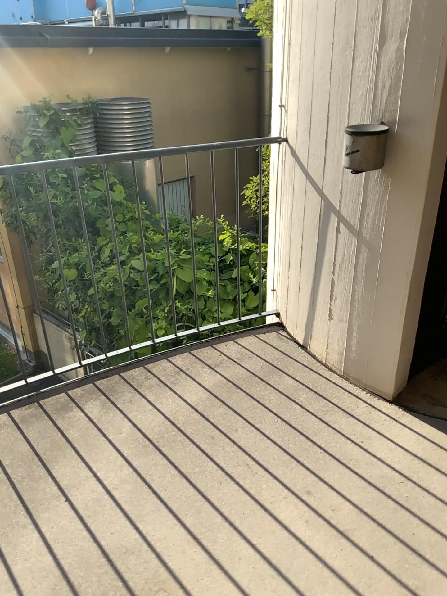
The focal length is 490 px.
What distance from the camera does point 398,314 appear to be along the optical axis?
2.03 m

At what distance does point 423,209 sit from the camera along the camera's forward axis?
73.1 inches

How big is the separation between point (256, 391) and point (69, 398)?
2.79 ft

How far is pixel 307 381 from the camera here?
234cm

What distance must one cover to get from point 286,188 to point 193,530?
63.6 inches

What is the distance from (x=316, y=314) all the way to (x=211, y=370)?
0.59 meters

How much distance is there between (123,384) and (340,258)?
117cm

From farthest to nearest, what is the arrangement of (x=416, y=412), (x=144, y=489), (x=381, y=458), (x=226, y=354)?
(x=226, y=354), (x=416, y=412), (x=381, y=458), (x=144, y=489)

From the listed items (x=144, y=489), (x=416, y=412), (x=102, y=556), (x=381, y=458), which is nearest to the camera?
(x=102, y=556)

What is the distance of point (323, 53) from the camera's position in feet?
6.58

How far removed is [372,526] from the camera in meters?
1.64

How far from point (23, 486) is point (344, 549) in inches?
45.1

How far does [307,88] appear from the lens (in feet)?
7.05

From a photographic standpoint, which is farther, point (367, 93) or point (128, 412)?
point (128, 412)

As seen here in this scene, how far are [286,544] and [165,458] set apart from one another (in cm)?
57

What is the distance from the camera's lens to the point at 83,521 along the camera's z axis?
1667 mm

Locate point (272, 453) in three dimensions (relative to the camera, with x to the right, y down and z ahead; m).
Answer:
(0.19, 0.62, 1.95)

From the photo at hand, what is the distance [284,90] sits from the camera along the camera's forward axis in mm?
2344

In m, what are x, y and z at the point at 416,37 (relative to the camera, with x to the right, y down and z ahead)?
(0.64, -0.86, 1.65)

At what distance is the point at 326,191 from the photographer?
219cm

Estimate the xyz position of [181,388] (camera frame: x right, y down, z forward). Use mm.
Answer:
(-201, 433, 2318)

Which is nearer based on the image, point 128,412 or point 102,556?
point 102,556

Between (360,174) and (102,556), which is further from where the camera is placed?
(360,174)
